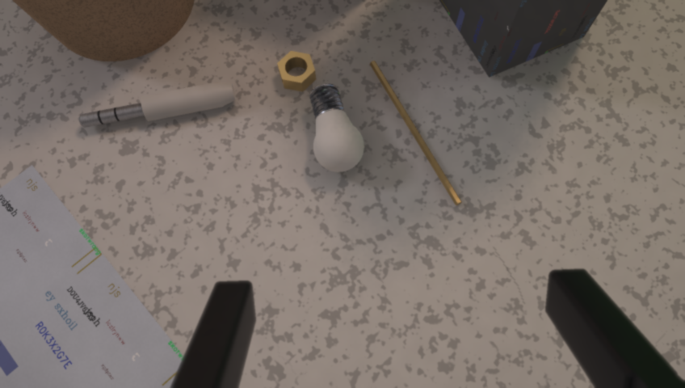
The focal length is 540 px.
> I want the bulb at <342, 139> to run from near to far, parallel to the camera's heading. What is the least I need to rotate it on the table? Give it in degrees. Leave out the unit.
11
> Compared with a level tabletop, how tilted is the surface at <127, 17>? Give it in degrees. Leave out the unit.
83
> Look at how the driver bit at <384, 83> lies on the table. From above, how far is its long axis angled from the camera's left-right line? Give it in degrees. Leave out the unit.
63
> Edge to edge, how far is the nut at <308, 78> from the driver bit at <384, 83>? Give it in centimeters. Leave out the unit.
2.7
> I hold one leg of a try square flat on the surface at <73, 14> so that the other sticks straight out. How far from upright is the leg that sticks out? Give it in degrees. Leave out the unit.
84
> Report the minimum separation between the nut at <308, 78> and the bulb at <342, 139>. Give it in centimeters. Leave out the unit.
0.9
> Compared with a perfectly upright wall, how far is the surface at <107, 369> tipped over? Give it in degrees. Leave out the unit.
90
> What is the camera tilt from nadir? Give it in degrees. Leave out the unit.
20
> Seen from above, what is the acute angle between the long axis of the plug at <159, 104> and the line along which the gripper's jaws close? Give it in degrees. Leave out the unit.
10
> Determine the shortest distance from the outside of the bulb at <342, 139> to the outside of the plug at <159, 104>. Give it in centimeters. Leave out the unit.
3.6
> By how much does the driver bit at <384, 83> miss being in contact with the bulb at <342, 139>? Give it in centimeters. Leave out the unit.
2.4
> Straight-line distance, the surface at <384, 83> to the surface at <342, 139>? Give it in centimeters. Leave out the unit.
4.7
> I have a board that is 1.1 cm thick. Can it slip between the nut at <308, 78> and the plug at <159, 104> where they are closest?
yes
